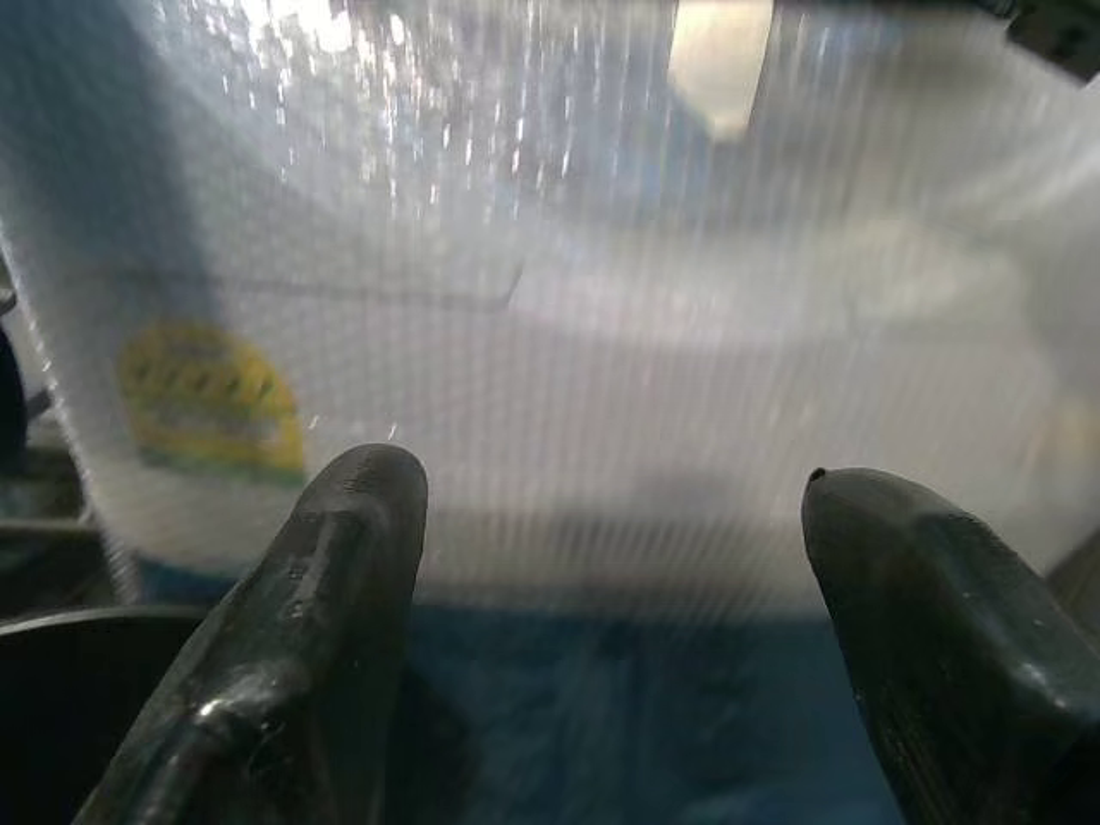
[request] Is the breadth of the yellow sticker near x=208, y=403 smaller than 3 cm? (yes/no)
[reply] No.
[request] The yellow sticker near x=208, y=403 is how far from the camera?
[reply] About 29.8 cm.
